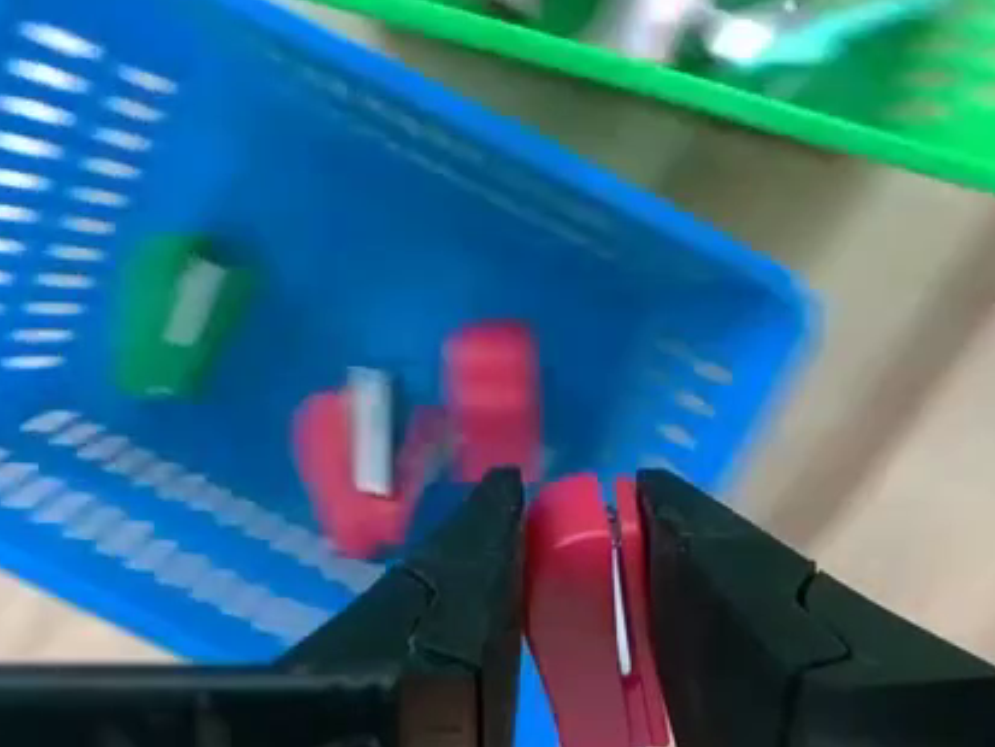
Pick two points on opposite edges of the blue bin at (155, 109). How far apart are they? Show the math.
True size ≈ 11.5 cm
Edges: (153, 640), (429, 82)
Apparent size = √((429 - 153)² + (640 - 82)²) = 623 px
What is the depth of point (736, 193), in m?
0.187
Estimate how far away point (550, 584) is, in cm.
9.2
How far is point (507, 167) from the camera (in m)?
0.146
